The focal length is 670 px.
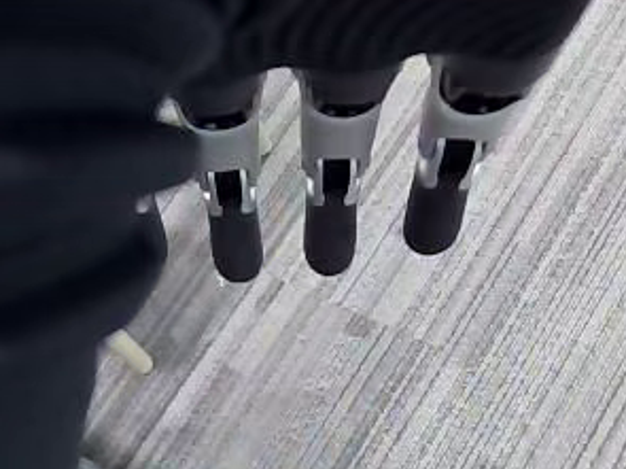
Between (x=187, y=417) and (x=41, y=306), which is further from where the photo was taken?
(x=187, y=417)

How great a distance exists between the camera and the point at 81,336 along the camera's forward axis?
0.059m

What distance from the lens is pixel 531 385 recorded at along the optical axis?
626mm

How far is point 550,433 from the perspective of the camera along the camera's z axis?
0.597 meters

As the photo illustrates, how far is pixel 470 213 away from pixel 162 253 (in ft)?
2.309

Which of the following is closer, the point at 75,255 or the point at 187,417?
the point at 75,255

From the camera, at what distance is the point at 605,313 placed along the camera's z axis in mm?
651

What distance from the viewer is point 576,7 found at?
9.5cm

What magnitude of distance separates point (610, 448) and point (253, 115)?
0.547m

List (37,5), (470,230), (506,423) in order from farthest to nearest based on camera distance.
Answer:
(470,230)
(506,423)
(37,5)

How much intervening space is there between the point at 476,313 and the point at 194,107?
0.578m

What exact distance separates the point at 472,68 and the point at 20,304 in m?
0.084

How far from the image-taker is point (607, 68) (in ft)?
2.653

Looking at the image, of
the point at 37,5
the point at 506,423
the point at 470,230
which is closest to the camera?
the point at 37,5

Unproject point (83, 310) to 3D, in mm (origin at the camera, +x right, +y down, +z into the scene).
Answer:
(-21, 7, 59)

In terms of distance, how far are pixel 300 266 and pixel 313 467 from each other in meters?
0.235

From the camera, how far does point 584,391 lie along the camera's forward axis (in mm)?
613

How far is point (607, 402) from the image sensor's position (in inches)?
23.78

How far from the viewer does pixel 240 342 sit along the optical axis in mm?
724

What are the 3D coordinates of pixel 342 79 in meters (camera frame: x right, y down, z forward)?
(0.005, -0.027, 0.133)

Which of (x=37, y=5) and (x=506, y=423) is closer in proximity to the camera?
(x=37, y=5)

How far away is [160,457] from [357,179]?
57.3 centimetres

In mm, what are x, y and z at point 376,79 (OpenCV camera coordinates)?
(12, -29, 142)
